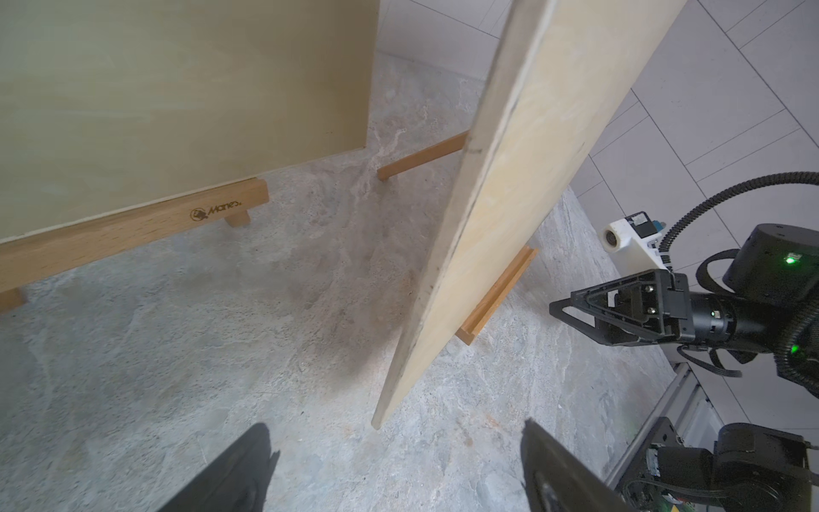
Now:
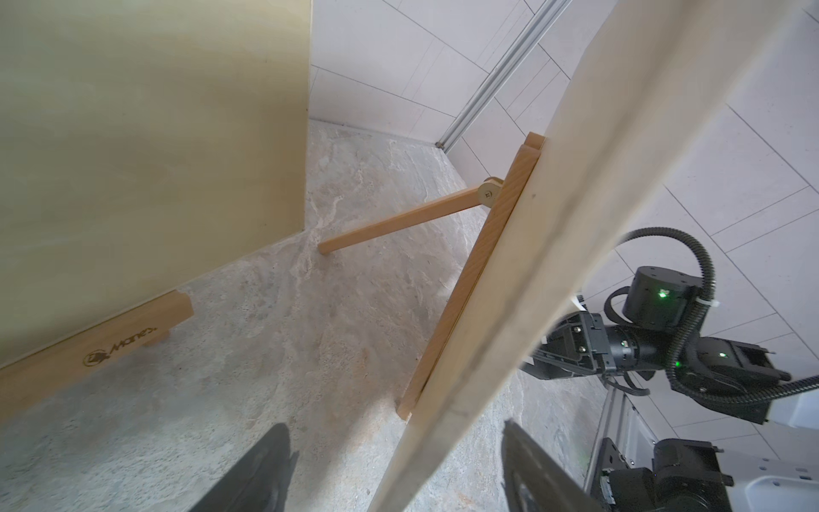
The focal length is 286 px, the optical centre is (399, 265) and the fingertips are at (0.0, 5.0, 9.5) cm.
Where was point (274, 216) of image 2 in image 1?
[340, 126]
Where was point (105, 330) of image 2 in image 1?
[206, 196]
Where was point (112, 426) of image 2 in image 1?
[208, 279]
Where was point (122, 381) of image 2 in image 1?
[215, 249]
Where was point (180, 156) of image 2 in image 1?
[263, 45]
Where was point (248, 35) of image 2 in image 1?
out of view
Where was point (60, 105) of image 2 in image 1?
out of view
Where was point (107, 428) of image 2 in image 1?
[204, 280]
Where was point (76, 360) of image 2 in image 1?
[186, 213]
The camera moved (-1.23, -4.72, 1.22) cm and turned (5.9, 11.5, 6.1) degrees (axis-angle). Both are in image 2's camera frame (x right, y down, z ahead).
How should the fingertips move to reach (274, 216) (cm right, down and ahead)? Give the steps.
Match in image 1: (340, 126)
Lens distortion: small, but non-square pixels can throw off triangulation
Estimated depth ≈ 26.1 cm
Right of the camera ≈ -11.3 cm
Down from the camera ≈ -4.2 cm
Offset = (right, down, depth) - fingertips = (-11.3, -4.2, 26.1) - (0.0, 5.0, 9.5) = (-11.3, -9.2, 16.6) cm
Would closing now pinch that exact spot? no
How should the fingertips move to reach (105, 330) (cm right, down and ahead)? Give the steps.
Match in image 1: (206, 196)
Lens distortion: small, but non-square pixels can throw off triangulation
Estimated depth ≈ 17.6 cm
Right of the camera ≈ -18.1 cm
Down from the camera ≈ 3.7 cm
Offset = (right, down, depth) - fingertips = (-18.1, 3.7, 17.6) - (0.0, 5.0, 9.5) = (-18.1, -1.3, 8.1) cm
Would closing now pinch that exact spot? no
